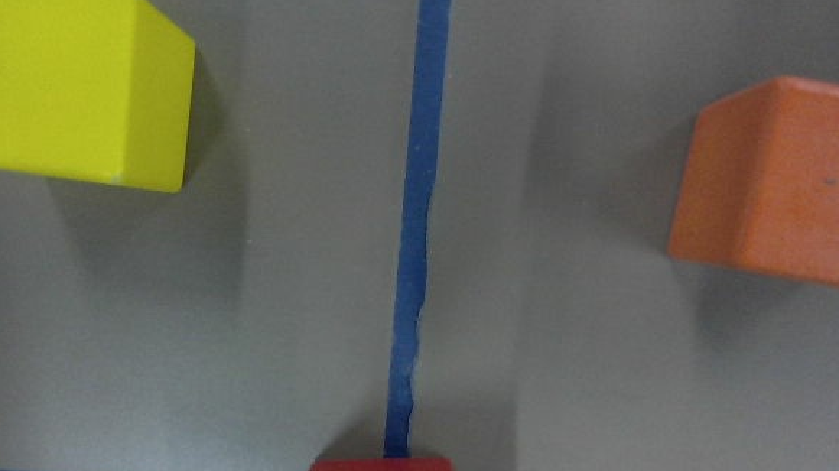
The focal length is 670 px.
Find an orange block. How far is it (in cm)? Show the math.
Location: (771, 184)
Endpoints: (758, 271), (790, 77)
Size in pixels = √((790 − 758)² + (271 − 77)²) = 197 px
True size ≈ 4.8 cm
Depth = focal length × true size / size in pixels = 670 × 4.8 / 197 = 16.3 cm
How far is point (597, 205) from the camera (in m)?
0.216
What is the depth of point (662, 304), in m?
0.220
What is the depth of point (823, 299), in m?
0.218
